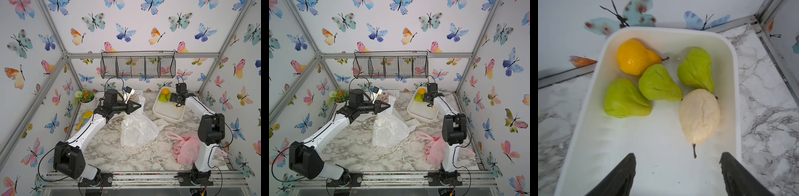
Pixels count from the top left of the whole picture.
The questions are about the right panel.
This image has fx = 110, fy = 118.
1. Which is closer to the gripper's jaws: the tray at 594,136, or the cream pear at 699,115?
cream pear
